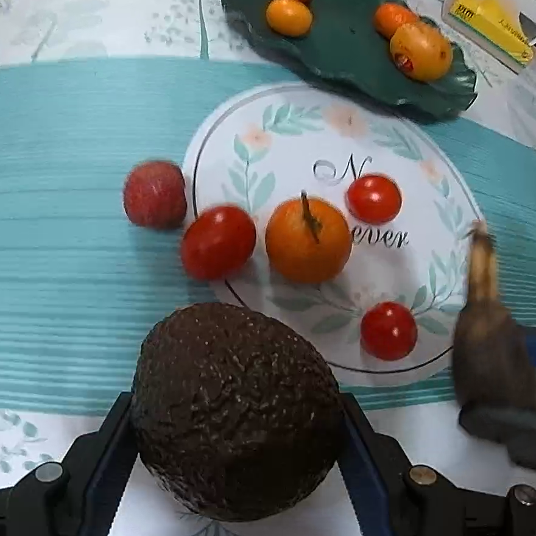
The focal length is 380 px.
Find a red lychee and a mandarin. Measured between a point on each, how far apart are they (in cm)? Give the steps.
Red lychee: at (154, 194), depth ≈ 15.1 cm
Mandarin: at (307, 239), depth ≈ 14.8 cm
Difference in the image plane ≈ 6.6 cm
Depth difference = 15.1 − 14.8 = 0.3 cm
Distance = √(difference in the image plane² + depth difference²) = √(6.6² + 0.3²) = 6.6 cm
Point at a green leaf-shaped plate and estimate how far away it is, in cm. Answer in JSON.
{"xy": [342, 56], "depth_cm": 23.5}
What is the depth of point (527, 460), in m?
0.085
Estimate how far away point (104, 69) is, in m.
0.202
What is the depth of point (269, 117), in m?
0.207
